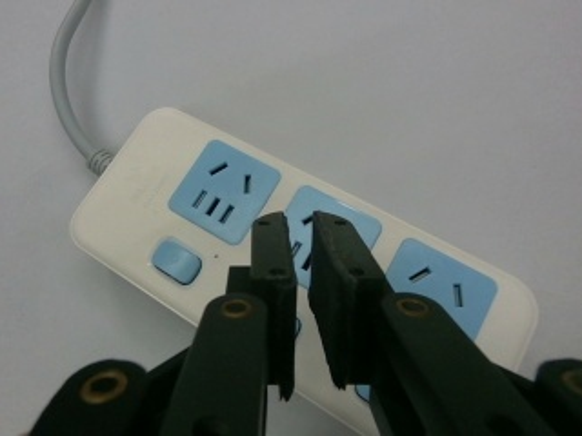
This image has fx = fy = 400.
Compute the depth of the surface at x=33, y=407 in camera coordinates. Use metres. 0.158
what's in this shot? A white power strip with blue socket panels and a grey cable lies on a pale surface, with the dark jaws of a gripper in front of it.
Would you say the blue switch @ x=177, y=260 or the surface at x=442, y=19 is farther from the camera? surface at x=442, y=19
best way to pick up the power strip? Grip it across the narrow width of its body, and don't pull on the cable.
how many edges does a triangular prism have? A triangular prism has nine edges.
